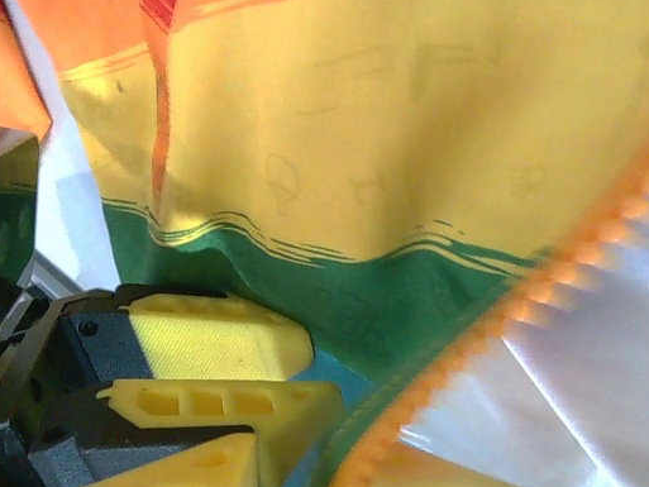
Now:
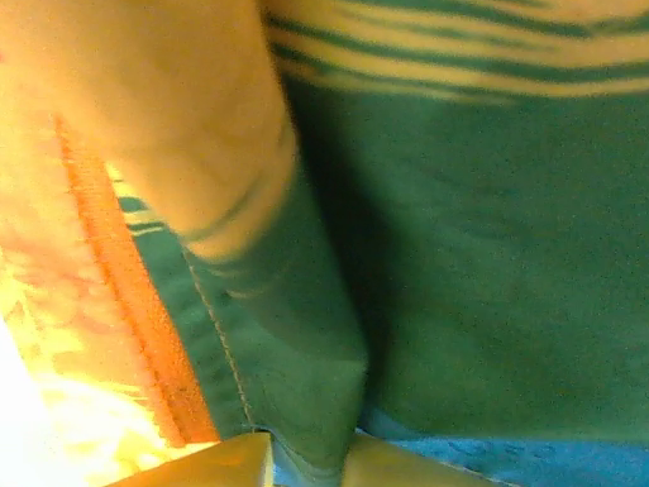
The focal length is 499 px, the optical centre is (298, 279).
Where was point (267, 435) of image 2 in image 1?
moved
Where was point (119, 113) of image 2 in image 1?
out of view
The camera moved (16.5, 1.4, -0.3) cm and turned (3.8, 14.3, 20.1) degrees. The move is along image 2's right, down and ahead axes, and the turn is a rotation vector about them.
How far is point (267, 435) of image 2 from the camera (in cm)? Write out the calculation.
In image 1: it moved, so can't triangulate
Estimated depth: about 8.7 cm
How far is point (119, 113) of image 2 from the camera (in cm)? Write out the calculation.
In image 1: out of view, so can't triangulate
Estimated depth: about 5.5 cm
